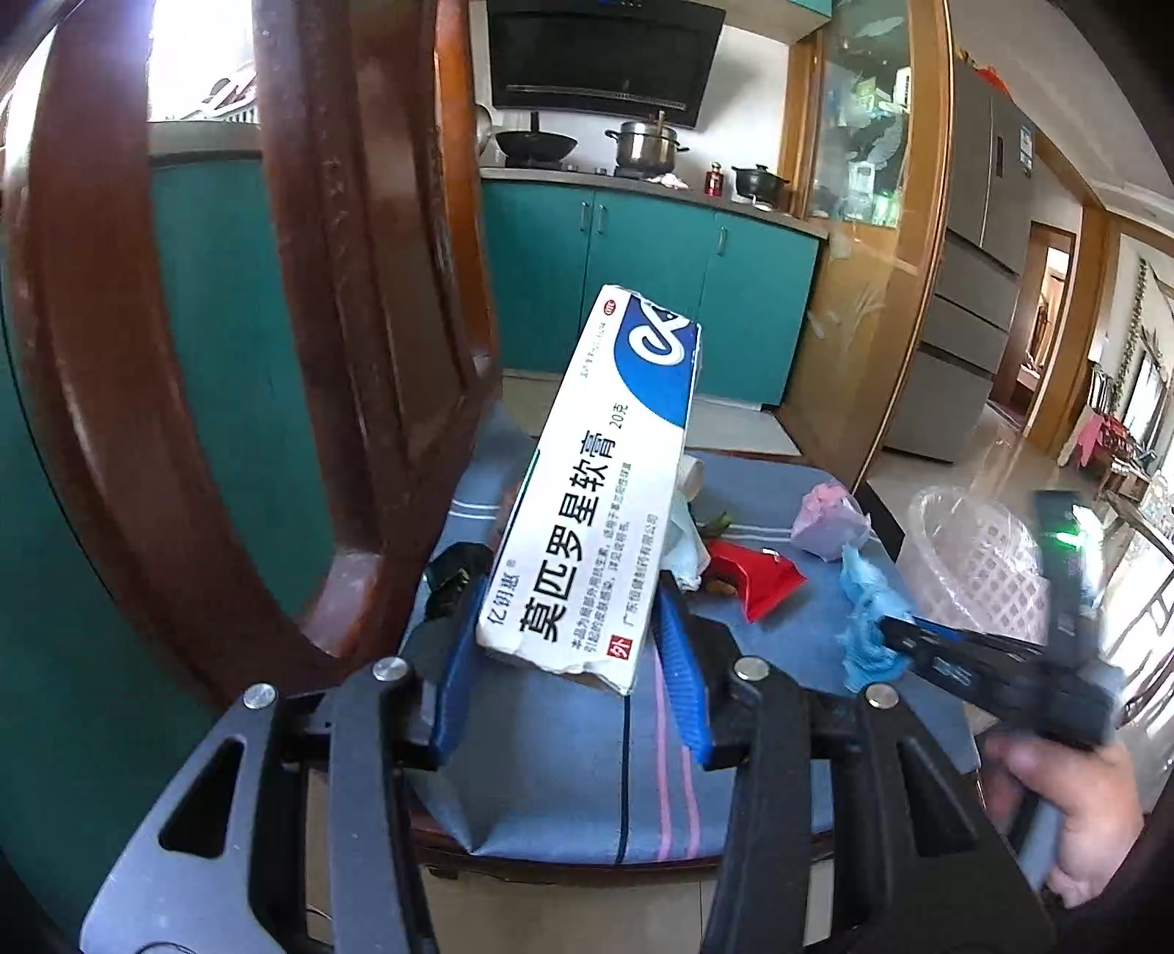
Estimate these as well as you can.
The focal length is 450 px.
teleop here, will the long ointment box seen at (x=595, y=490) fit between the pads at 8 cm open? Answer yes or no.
Yes
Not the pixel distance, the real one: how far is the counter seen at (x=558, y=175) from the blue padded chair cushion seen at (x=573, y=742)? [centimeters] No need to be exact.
156 cm
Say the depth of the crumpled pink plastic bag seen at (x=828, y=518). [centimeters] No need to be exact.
33 cm
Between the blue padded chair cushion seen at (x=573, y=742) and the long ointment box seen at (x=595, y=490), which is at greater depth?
The blue padded chair cushion
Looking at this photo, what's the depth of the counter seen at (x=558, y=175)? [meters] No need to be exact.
1.27 m
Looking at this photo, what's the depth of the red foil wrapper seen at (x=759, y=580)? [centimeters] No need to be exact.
30 cm
